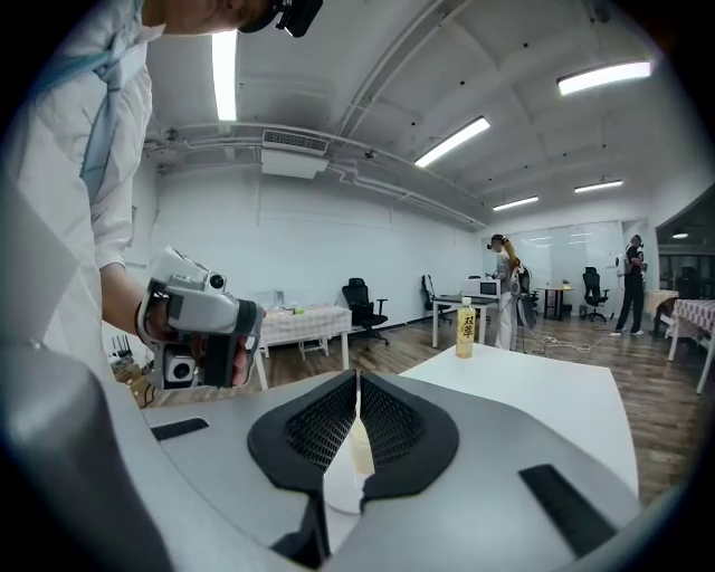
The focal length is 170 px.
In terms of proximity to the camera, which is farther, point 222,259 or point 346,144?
point 346,144

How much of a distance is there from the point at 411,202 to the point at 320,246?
223.2 centimetres

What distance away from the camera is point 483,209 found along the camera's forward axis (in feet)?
14.982

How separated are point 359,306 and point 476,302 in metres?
1.684

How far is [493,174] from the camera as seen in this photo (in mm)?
2979

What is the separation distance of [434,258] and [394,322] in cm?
190.7

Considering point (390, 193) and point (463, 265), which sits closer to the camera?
point (390, 193)

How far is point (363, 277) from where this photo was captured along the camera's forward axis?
10.090ft

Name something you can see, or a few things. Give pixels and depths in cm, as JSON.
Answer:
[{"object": "cup", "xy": [358, 445], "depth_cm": 23.1}]

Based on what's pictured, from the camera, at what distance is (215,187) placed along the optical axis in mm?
1891

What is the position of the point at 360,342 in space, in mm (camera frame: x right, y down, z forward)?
(34, 892, 2701)

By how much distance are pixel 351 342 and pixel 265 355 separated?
1.334 m

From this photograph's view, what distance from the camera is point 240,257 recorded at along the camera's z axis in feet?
7.065

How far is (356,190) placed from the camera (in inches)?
117.45

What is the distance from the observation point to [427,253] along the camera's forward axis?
3.844m

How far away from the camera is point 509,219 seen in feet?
12.618

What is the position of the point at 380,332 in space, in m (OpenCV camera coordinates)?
(0.430, 0.857, 3.200)
